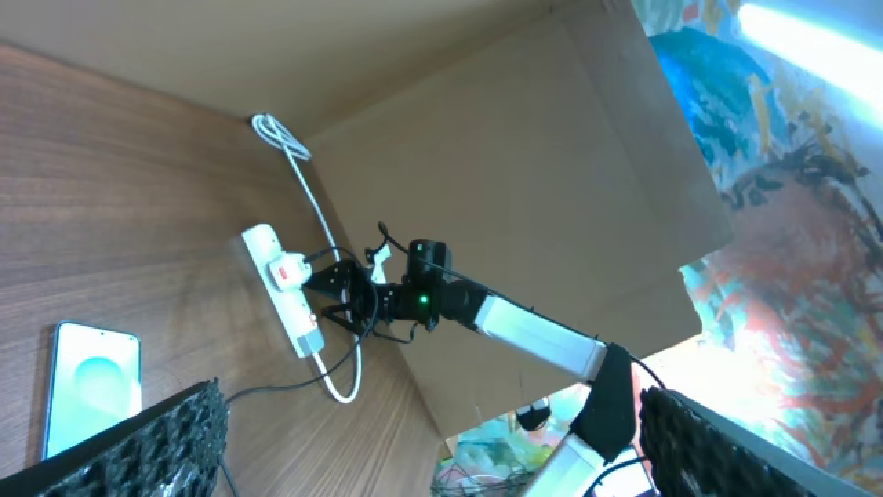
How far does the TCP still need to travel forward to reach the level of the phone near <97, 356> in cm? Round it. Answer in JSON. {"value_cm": 21}
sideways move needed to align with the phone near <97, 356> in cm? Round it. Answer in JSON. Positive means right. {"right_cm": -28}
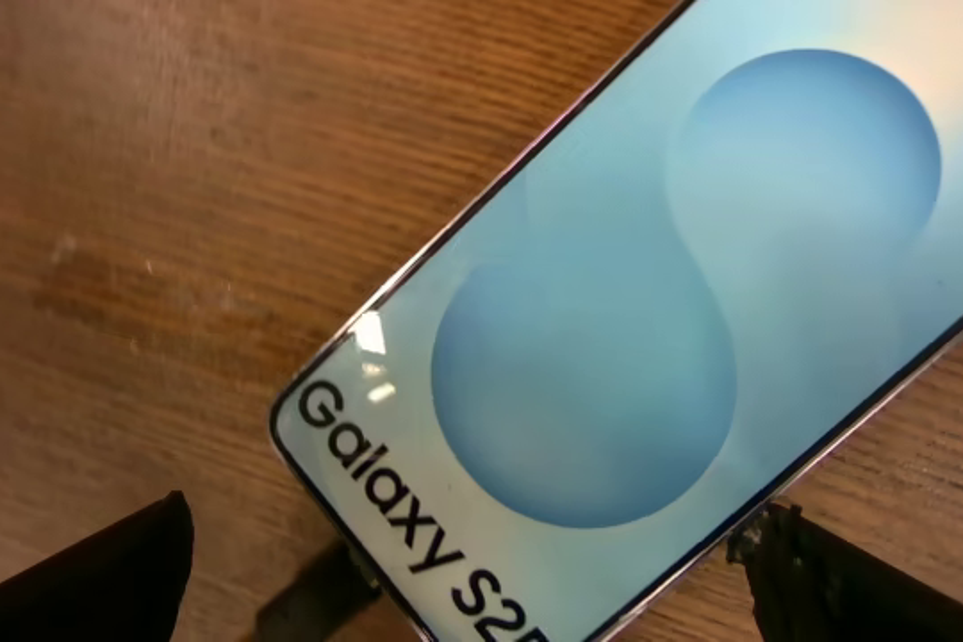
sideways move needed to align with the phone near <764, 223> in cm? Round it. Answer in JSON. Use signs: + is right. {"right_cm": 5}
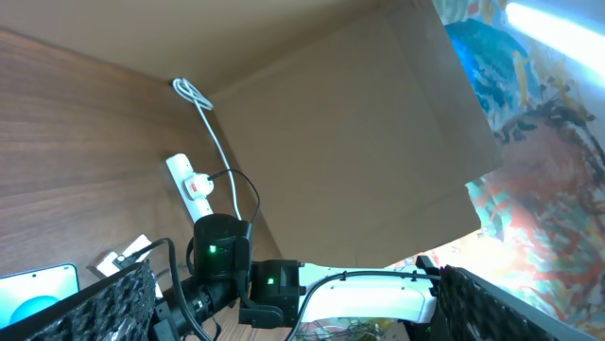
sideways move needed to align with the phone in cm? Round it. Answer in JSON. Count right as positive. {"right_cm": -27}
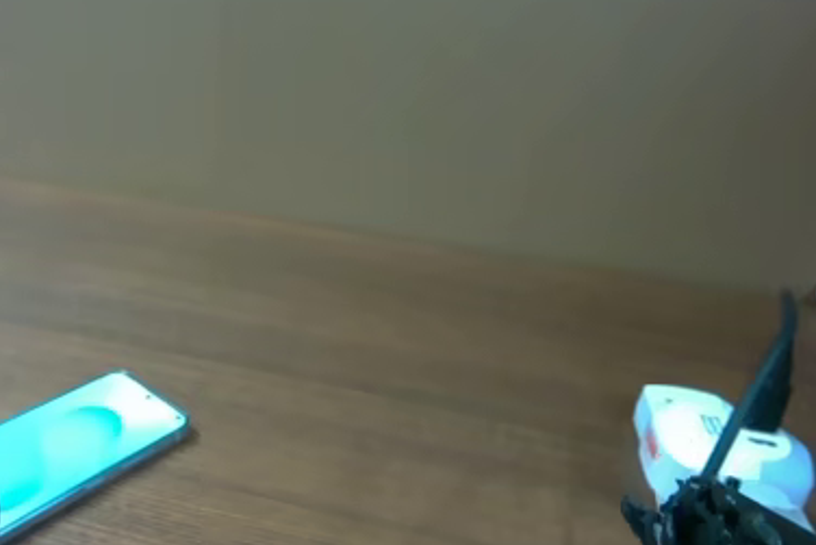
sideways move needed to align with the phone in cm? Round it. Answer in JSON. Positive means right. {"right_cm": -14}
